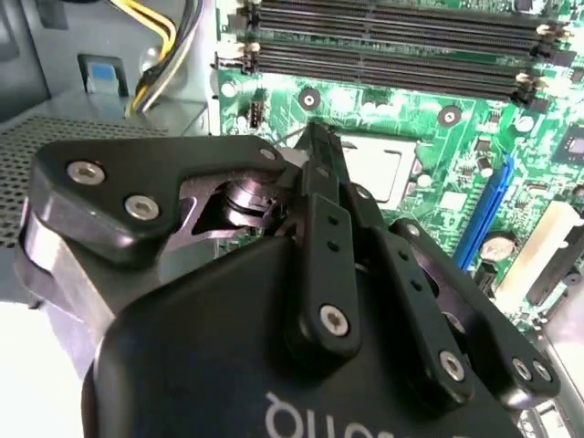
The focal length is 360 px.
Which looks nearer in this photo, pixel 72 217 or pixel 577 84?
pixel 72 217

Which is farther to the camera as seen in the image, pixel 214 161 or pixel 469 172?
pixel 469 172

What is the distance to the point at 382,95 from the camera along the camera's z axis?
189 millimetres

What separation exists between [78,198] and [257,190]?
0.06 metres

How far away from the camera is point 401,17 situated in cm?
16.2

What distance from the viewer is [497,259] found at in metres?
0.24

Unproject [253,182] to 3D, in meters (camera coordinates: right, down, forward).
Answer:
(-0.012, -0.011, 0.117)

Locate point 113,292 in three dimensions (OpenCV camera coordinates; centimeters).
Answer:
(-3.3, 1.4, 6.8)

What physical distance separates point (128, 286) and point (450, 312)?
93 millimetres

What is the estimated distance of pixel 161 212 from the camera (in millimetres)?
76

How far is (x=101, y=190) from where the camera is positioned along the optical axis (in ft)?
0.24

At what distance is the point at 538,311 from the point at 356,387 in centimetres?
27.0

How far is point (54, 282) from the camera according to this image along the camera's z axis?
0.08 m

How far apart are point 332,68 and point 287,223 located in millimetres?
104

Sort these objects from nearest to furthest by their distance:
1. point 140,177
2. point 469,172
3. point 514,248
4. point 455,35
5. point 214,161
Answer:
point 140,177
point 214,161
point 455,35
point 469,172
point 514,248

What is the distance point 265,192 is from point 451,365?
73mm

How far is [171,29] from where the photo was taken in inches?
6.11

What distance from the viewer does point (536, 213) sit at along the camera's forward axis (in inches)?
8.66

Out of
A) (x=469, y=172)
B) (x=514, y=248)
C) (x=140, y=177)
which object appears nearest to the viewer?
(x=140, y=177)

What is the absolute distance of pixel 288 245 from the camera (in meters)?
0.09

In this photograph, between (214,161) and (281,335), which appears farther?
(214,161)

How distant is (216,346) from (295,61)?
155 mm

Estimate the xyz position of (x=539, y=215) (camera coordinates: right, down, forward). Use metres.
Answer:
(0.154, -0.001, 0.221)
